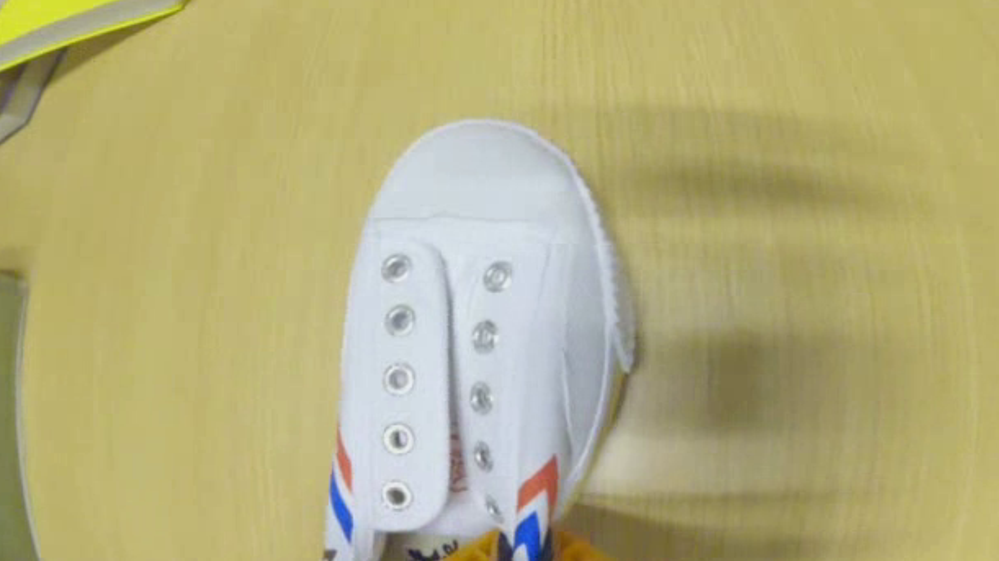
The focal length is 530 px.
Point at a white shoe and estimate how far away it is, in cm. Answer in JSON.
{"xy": [486, 303], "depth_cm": 14.1}
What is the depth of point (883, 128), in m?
0.154
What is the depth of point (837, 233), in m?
0.153
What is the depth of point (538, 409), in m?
0.134
